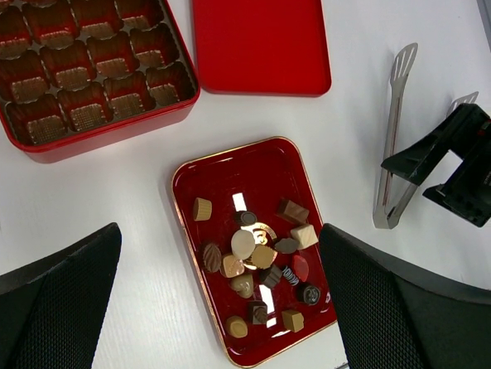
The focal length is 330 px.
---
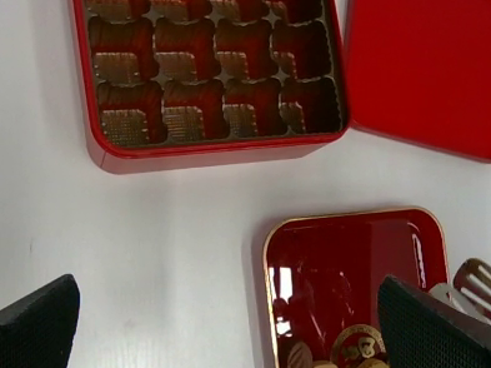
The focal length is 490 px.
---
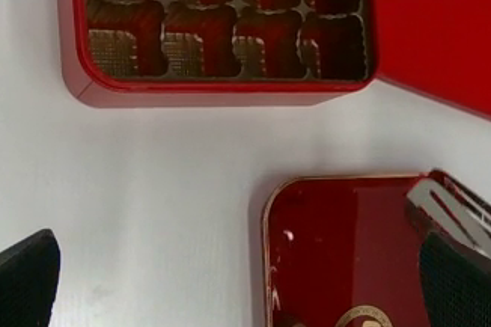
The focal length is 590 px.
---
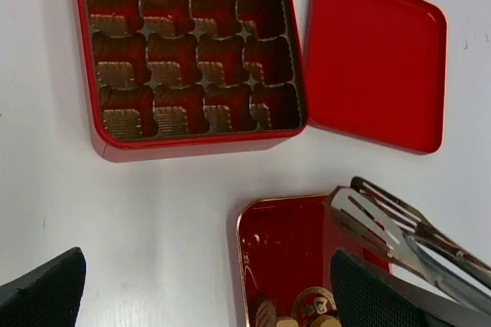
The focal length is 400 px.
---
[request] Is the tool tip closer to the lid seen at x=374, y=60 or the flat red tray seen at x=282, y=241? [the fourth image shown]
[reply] Looking at the lid seen at x=374, y=60 and the flat red tray seen at x=282, y=241, the one closer to the robot's fingers is the flat red tray.
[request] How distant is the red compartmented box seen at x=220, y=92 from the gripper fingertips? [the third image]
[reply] Distance from the fingertips to the red compartmented box seen at x=220, y=92: 18.7 cm.
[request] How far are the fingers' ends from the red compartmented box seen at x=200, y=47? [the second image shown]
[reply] The straight-line distance between the gripper tips and the red compartmented box seen at x=200, y=47 is 26.0 cm.
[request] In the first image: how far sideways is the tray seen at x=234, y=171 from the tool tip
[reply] The off-center distance of the tray seen at x=234, y=171 from the gripper centerline is 1.4 cm to the right.
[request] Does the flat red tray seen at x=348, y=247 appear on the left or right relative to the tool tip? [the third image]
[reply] The flat red tray seen at x=348, y=247 lies to the gripper's right.
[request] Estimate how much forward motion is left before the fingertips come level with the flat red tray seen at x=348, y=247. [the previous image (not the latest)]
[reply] Depth-wise, along the approach, the flat red tray seen at x=348, y=247 lies in front of the fingers by 14.2 cm.
